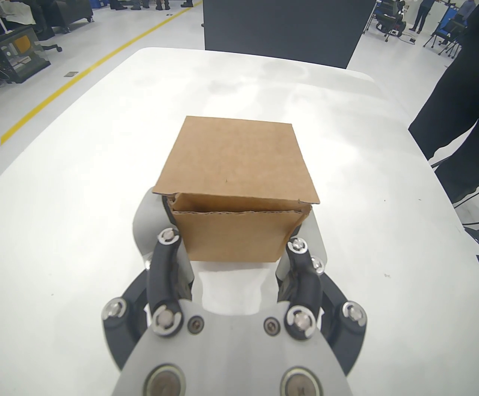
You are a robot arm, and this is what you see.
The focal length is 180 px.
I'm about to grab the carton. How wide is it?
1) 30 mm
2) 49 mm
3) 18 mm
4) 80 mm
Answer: 4
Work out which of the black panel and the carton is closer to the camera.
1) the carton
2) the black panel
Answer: 1
